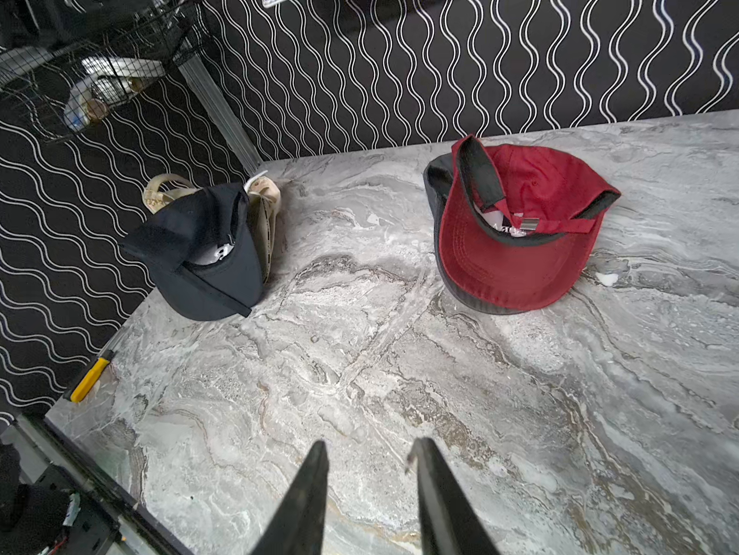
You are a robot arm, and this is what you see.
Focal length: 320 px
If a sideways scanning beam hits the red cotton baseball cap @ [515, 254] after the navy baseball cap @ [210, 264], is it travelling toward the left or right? right
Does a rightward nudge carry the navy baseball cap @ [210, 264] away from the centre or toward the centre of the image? toward the centre
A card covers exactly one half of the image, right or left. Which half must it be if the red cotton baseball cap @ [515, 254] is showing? left
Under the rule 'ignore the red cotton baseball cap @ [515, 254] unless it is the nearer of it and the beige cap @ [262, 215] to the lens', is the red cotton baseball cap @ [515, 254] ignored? no
